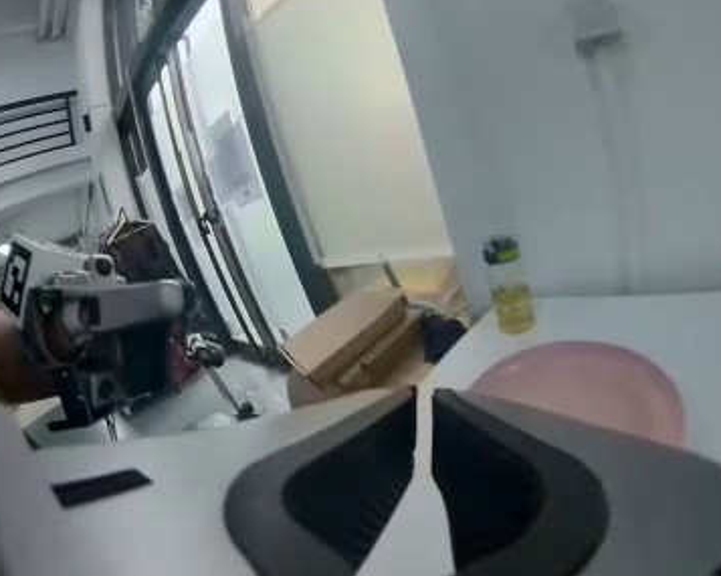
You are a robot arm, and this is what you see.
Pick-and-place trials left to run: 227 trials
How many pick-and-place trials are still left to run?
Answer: 227 trials
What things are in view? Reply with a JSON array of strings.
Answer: ["pink plate", "bottle of yellow liquid", "cardboard box", "white table", "gripper jaws", "glass door", "robotic device", "black strip", "railing"]
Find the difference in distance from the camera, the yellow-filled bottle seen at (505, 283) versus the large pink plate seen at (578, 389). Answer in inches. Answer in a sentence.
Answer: My estimate is 5.1 in.
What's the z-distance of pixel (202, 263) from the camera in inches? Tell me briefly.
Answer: Somewhere near 95.7 in.
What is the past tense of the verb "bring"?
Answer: Brought
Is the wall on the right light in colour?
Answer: Yes, it is.
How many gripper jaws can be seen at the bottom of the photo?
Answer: There are two gripper jaws.
